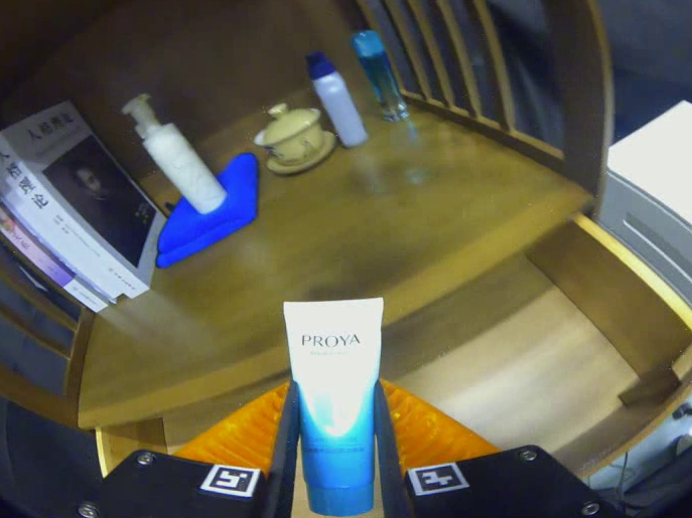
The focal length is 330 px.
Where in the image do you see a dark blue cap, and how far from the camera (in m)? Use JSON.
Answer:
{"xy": [319, 65], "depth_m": 0.283}

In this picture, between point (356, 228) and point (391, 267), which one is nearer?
point (391, 267)

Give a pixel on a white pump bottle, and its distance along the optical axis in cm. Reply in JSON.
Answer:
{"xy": [176, 157], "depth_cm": 31.6}

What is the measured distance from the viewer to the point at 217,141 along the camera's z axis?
405 millimetres

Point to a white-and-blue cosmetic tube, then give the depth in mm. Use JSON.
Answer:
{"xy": [333, 394], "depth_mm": 132}

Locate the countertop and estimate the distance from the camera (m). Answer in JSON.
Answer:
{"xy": [326, 244], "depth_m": 0.275}

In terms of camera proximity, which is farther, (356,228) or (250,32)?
(250,32)

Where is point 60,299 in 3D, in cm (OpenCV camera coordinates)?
(-35.0, 6.2, 29.1)

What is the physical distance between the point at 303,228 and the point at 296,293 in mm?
82

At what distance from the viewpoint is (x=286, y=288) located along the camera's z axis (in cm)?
25.6

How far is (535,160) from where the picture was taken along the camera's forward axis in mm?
246

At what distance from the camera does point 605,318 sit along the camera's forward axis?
0.21m

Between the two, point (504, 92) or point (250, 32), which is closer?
point (504, 92)

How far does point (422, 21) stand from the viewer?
0.732 feet

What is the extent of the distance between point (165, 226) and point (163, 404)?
24.3 cm

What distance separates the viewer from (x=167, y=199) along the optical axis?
0.43m

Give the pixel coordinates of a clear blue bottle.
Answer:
(377, 73)

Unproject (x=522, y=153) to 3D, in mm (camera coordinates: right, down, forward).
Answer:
(164, -110, 259)

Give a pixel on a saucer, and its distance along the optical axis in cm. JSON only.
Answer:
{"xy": [308, 163], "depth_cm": 34.9}

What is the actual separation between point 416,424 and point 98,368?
340mm

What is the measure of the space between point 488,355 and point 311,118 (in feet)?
1.09

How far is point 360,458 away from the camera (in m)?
0.12

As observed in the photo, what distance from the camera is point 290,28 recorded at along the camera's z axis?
0.32 m
